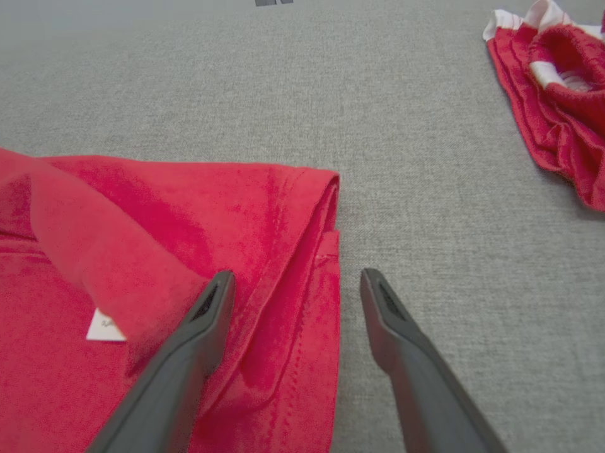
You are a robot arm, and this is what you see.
1. what is distance of the spot at <5, 87> to the camera
Round it.
roughly 26 cm
2. Along the camera's optical axis, how much farther is the spot at <302, 59> than the spot at <367, 294>? Round it.
roughly 12 cm
3. Guess how far the spot at <343, 131> is from the lens. Round it.
roughly 17 cm
4. distance camera the spot at <168, 66>
Round it.
roughly 24 cm
5. From this vantage point, how far off is the spot at <184, 97>? Round it.
roughly 20 cm
6. How far into the scene is the spot at <472, 389>, counting from the camera? Round it.
roughly 10 cm
7. In three-dimensional space, how far apart are the spot at <302, 59> and the spot at <168, 66>? Round it.
roughly 10 cm
